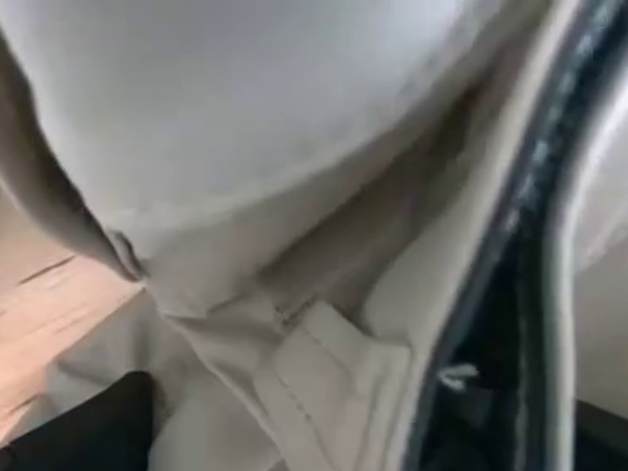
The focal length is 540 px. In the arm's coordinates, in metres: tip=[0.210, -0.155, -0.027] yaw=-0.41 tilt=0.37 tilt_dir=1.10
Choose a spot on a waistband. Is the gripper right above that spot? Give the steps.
Waistband: at (308, 384)
Where the gripper would land: (313, 400)
Offset right in the picture ≈ -0.004 m
Offset up in the picture ≈ 0.007 m
Picture right, in the arm's axes = (cos(yaw), sin(yaw)) = (cos(-0.41), sin(-0.41)) = (0.917, -0.399)
Picture up, in the arm's axes = (-sin(yaw), cos(yaw)) = (0.399, 0.917)
Move = offset right * picture right + offset up * picture up = -0.004 * (0.917, -0.399) + 0.007 * (0.399, 0.917) = (-0.001, 0.008) m
New position = tip + move = (0.210, -0.155) + (-0.001, 0.008) = (0.209, -0.147) m
Length of the move = sqrt((-0.001)^2 + 0.008^2) = 0.008 m
Lined up (within 0.02 m)? 0.008 < 0.02, so yes
